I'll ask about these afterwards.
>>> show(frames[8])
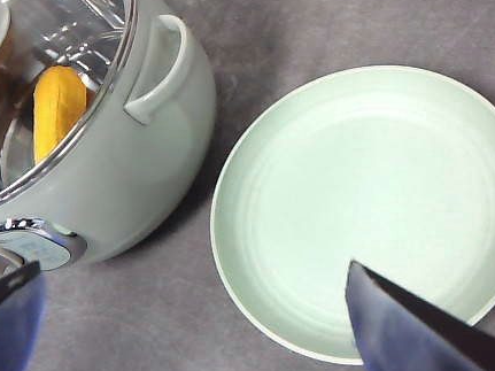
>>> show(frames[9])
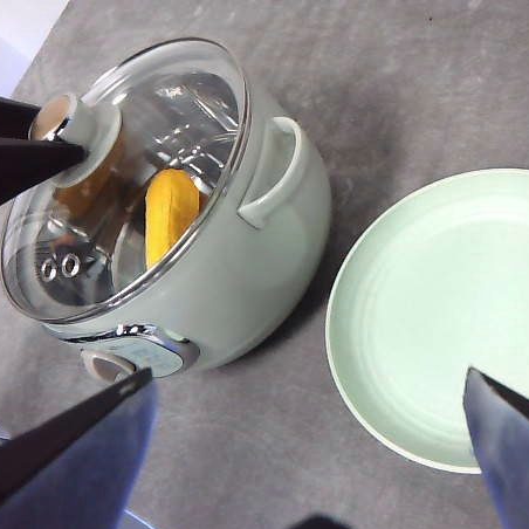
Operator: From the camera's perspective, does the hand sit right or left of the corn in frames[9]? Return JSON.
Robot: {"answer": "right"}
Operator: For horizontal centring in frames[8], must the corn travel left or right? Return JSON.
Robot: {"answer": "right"}
